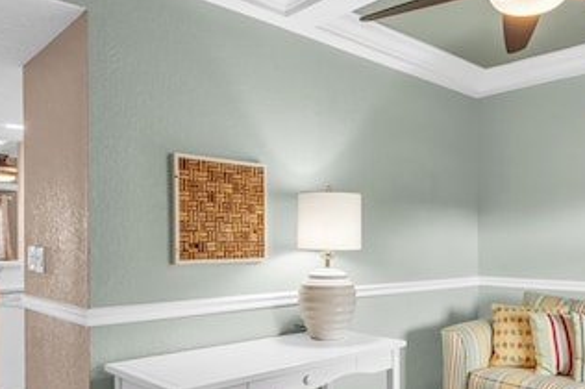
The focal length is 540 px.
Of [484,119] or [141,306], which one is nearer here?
[141,306]

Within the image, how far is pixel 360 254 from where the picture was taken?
3163 mm

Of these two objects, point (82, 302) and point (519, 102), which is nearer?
point (82, 302)

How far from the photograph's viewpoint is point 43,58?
2.78 meters

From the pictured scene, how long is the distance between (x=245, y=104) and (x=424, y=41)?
131 centimetres

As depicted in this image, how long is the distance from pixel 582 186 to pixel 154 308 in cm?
272

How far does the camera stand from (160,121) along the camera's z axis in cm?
247

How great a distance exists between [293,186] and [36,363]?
1.50m

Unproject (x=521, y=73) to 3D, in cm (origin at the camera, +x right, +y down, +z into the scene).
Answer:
(160, -84, 365)

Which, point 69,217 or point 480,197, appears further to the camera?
point 480,197

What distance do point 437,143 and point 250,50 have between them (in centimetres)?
155

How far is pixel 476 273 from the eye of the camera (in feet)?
12.7

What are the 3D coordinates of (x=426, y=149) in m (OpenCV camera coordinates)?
(0.92, -0.30, 3.61)

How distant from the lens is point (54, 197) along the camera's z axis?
259 cm

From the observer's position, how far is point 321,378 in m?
2.22

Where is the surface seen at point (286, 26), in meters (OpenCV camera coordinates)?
(-0.01, -0.85, 2.90)

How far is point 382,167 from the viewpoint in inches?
131

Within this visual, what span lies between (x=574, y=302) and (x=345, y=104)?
6.08 feet

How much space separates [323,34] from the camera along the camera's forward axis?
9.96ft

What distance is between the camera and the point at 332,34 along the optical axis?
10.0ft

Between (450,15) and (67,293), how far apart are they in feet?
7.70
